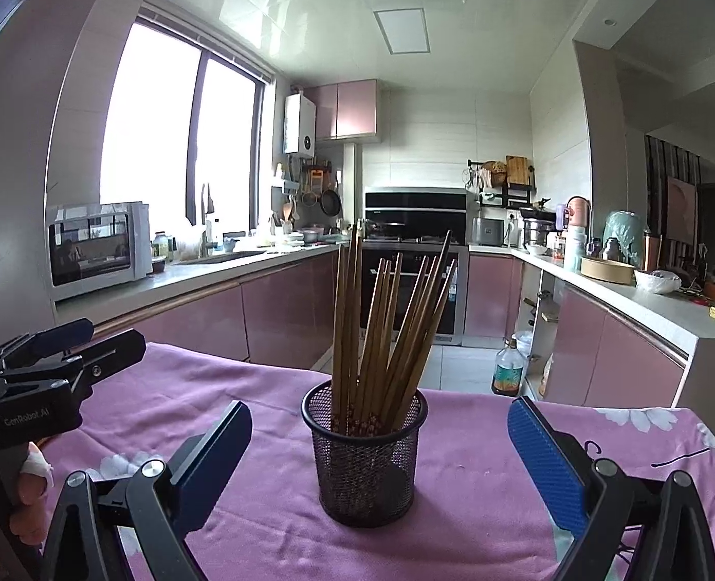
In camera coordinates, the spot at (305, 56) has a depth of 189.6 cm.
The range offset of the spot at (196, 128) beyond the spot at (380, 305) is 129.0 cm.
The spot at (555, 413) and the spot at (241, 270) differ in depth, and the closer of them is the spot at (555, 413).
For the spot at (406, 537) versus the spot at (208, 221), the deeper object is the spot at (208, 221).
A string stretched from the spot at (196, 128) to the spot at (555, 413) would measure 208.8 cm.
